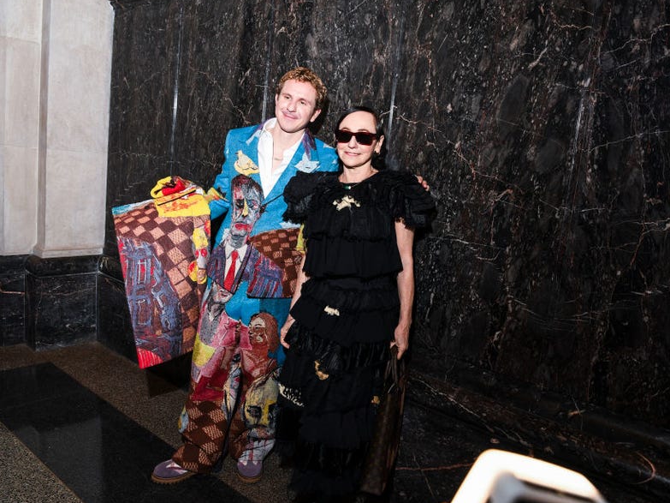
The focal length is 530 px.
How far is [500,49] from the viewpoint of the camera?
7.95ft

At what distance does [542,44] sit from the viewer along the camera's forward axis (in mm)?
2294

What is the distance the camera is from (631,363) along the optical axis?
2130 mm

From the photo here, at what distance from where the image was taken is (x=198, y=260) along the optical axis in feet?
9.34

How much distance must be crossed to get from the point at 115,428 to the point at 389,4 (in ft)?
9.68

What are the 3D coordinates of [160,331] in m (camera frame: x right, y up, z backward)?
(-0.92, -0.42, -2.85)

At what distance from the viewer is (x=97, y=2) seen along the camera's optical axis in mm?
4464

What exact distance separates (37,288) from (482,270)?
3.73 m

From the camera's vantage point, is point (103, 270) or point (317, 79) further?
point (103, 270)

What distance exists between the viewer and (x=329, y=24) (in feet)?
10.1

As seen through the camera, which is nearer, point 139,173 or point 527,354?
point 527,354

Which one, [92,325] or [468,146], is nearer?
[468,146]

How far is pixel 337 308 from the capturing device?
7.56 ft

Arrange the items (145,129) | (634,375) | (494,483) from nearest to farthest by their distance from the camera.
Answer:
(494,483), (634,375), (145,129)

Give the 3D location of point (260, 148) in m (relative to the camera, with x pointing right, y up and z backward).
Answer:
(-0.38, 0.53, -2.73)

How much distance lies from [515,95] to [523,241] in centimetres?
67

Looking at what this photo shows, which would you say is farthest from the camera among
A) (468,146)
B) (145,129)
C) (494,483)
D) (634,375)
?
(145,129)

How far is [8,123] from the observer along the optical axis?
4.35 meters

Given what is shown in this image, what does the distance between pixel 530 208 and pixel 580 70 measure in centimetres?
62

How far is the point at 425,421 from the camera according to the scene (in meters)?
2.69

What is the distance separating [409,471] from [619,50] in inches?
87.0

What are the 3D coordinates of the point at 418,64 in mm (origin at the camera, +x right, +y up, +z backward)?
(433, 960, -2700)

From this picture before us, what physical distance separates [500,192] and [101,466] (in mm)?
2528
